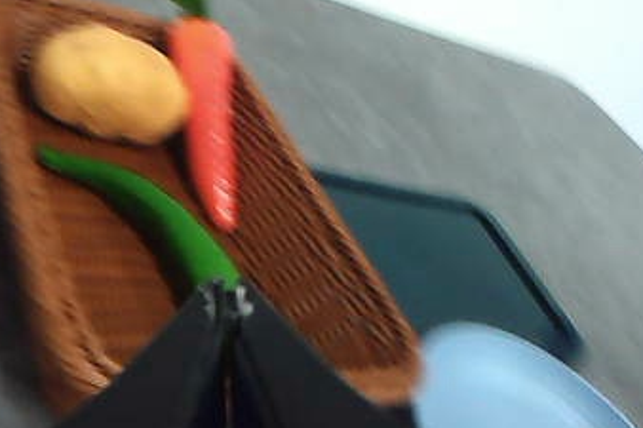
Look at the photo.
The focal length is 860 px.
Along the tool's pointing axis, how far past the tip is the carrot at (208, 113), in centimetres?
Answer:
Looks like 37.2 centimetres.
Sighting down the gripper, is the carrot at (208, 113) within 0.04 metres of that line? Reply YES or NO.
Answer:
NO
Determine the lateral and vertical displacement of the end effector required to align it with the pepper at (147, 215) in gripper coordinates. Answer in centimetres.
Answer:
The alignment correction needed for the pepper at (147, 215) in the tool frame is 4.1 centimetres to the left and 12.5 centimetres down.
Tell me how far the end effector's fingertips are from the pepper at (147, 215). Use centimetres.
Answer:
I'd put it at 31.8 centimetres.
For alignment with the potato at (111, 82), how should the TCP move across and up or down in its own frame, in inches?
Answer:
The alignment correction needed for the potato at (111, 82) in the gripper's frame is 2.5 inches to the left and 2.7 inches down.
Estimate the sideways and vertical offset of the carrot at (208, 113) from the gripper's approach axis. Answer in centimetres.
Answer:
Shift 1.1 centimetres to the left and 9.7 centimetres down.
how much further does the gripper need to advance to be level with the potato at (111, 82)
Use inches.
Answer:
13.5 inches more.
